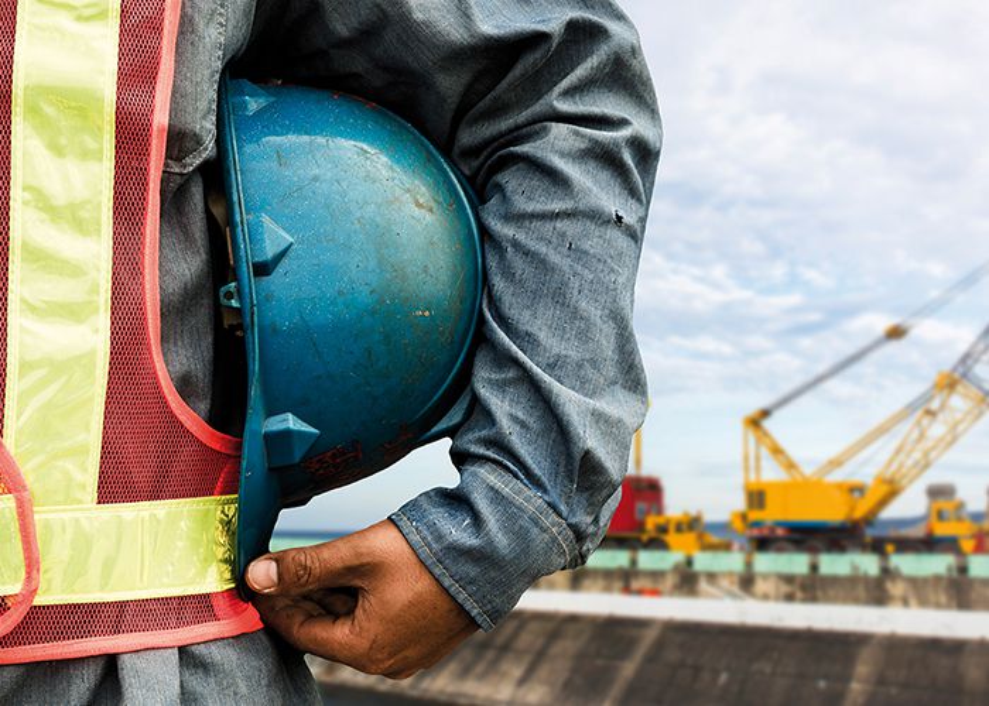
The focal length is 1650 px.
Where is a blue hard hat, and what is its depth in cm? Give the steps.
Location: (342, 291)
Opposite edges: (338, 486), (342, 96)
Span in pixels = sqrt((342 - 338)^2 + (486 - 96)^2) = 390 px
Actual span ≈ 22.0 cm
Depth = focal length * actual span / span in pixels = 1650 * 22.0 / 390 = 93.1 cm
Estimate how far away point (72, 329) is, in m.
0.83
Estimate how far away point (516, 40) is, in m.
0.97
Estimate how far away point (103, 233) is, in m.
0.84
